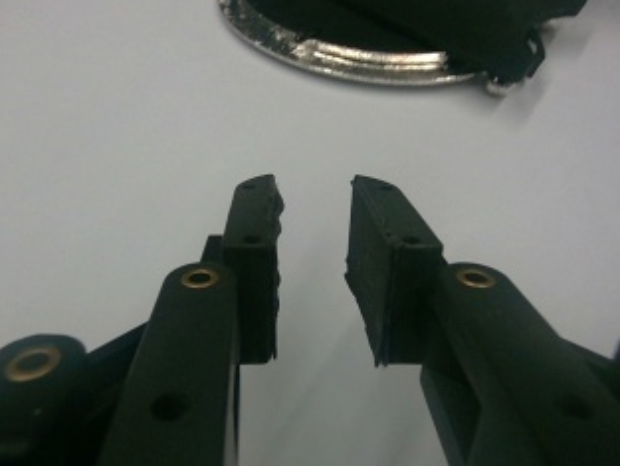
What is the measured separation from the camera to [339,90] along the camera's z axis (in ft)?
0.669

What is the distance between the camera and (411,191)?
169 millimetres

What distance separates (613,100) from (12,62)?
303mm

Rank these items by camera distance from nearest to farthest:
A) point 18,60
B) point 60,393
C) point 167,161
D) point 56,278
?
point 60,393
point 56,278
point 167,161
point 18,60

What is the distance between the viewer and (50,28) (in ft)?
0.820

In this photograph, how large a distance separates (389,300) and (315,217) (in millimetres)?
83

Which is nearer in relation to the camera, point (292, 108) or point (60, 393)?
point (60, 393)

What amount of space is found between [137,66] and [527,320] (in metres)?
0.224

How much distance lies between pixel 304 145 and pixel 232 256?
114 millimetres

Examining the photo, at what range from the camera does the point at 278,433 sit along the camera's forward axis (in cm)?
12.3

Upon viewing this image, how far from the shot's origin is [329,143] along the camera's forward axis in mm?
185

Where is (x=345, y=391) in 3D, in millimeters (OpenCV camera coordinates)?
(10, 47, 128)

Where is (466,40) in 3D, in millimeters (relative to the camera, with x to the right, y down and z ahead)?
(69, -85, 192)

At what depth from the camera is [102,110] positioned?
20.6 centimetres

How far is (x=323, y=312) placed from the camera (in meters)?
0.143

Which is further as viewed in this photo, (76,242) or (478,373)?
(76,242)

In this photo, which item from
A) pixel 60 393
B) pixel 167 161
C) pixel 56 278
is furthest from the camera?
pixel 167 161

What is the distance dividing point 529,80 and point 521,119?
28 millimetres

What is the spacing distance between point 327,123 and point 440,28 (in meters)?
0.068

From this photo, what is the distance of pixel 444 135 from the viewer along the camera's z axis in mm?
184

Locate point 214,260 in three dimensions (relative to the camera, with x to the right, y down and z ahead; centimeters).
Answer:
(-1.9, 0.5, 8.4)

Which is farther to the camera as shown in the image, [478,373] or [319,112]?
[319,112]

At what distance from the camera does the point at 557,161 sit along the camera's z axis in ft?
0.566
